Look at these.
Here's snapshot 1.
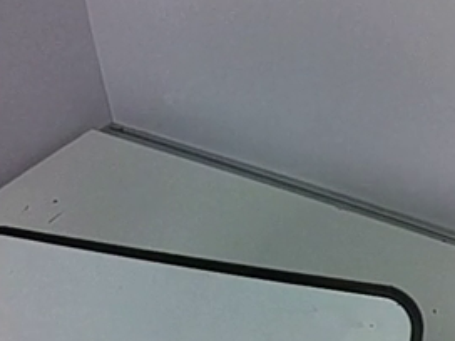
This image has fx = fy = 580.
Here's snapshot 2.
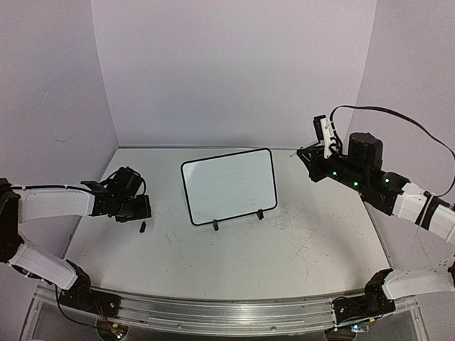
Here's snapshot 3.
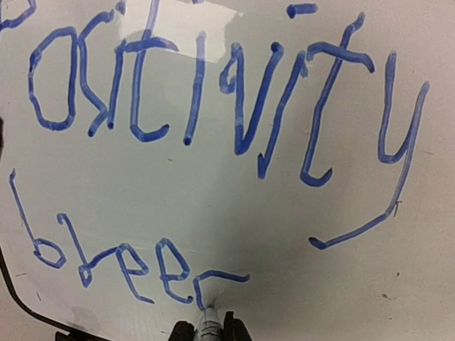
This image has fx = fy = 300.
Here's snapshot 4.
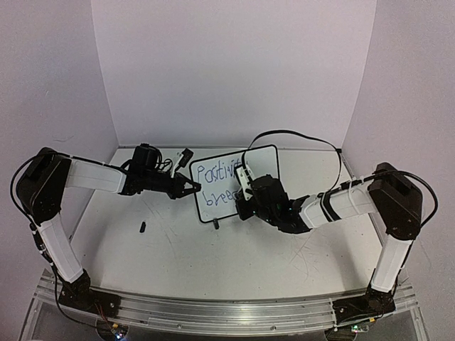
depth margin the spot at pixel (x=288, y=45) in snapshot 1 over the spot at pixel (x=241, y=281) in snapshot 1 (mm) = 360
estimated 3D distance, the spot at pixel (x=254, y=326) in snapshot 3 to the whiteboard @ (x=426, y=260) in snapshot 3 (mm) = 92
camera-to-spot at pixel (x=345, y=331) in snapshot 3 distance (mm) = 140
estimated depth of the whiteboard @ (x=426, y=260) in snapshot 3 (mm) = 120
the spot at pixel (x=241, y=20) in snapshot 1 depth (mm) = 690
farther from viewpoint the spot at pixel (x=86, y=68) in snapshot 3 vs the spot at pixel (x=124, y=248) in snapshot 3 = spot at pixel (x=124, y=248) in snapshot 3
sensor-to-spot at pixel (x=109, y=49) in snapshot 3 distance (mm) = 98
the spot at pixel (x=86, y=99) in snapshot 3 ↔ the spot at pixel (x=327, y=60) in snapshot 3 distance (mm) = 88
